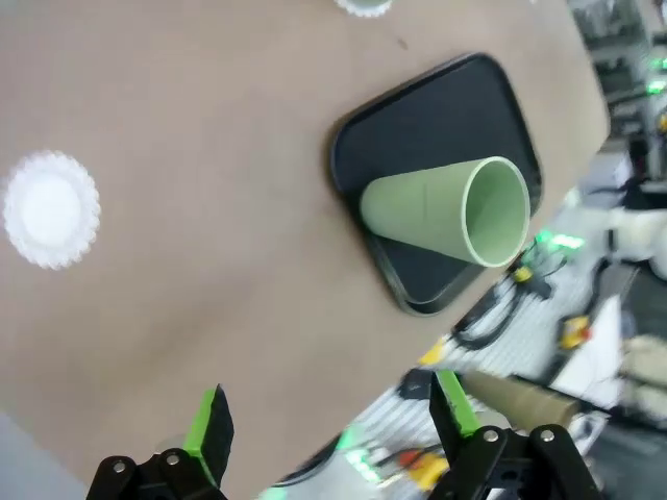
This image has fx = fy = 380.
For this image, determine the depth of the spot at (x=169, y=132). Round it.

0.30 metres.

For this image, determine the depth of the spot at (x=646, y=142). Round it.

1.59 metres.

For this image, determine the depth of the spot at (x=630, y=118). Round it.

1.82 metres.

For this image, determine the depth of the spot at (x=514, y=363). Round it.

0.81 metres.

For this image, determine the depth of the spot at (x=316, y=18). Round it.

0.35 metres.

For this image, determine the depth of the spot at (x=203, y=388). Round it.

0.35 metres.

